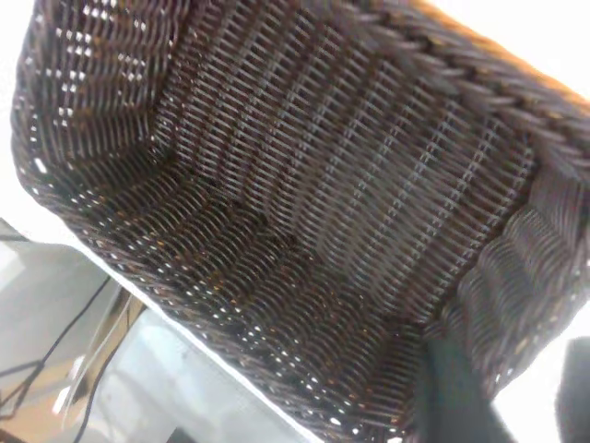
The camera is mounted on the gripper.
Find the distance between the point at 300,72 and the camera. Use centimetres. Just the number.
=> 36.1
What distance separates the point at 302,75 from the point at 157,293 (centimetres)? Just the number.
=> 16.4
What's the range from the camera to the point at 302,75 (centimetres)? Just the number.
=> 36.0
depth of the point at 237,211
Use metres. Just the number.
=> 0.393
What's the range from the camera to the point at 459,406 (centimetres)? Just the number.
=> 9.5
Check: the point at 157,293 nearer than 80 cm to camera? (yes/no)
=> Yes
